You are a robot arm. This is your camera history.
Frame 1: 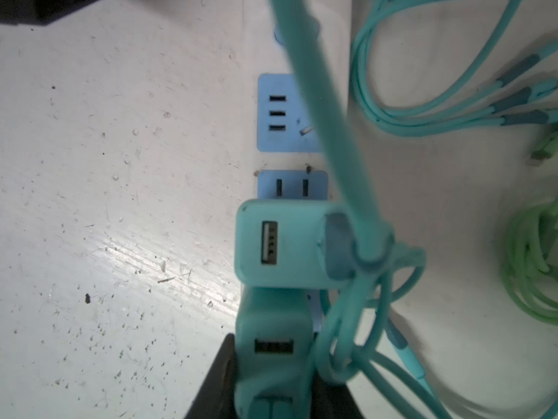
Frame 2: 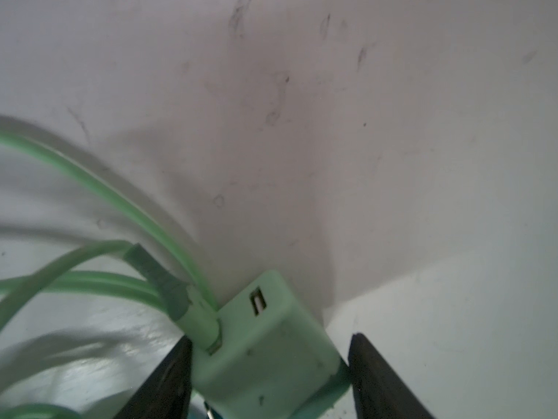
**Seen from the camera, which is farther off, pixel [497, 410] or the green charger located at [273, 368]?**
Pixel [497, 410] is farther.

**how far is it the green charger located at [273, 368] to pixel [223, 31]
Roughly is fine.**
It's about 0.10 meters.

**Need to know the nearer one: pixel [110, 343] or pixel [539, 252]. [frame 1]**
Pretty sure it's pixel [539, 252].

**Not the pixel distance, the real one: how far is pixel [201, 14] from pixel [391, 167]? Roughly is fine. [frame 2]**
Looks like 0.09 meters.

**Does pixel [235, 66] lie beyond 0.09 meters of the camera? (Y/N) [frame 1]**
Y

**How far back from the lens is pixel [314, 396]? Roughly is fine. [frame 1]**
It's roughly 0.07 meters from the lens.

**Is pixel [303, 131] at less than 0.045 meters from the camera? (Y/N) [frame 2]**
N

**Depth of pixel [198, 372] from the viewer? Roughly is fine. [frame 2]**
Roughly 0.08 meters from the viewpoint.

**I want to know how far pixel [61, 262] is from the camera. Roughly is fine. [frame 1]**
It's about 0.16 meters away.

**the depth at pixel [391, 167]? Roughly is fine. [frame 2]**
About 0.10 meters from the camera.

